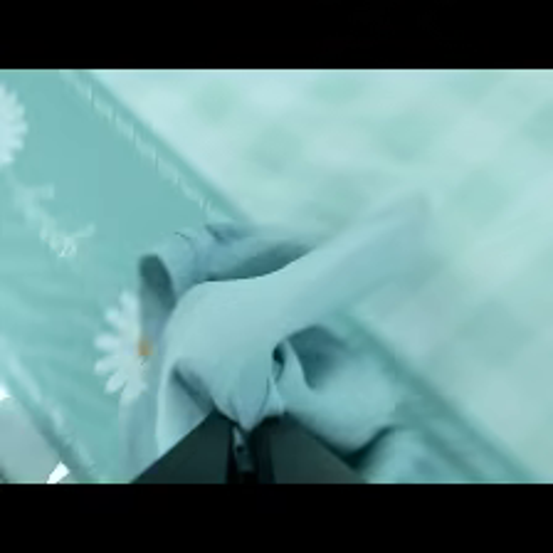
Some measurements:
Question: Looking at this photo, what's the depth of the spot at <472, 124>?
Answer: About 16.9 inches.

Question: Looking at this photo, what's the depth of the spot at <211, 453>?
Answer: About 5.8 inches.

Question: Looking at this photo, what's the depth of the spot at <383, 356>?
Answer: About 15.9 inches.

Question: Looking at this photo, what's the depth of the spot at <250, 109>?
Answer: About 19.4 inches.

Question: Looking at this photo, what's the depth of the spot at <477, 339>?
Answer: About 15.4 inches.

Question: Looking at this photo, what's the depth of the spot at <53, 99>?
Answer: About 22.3 inches.

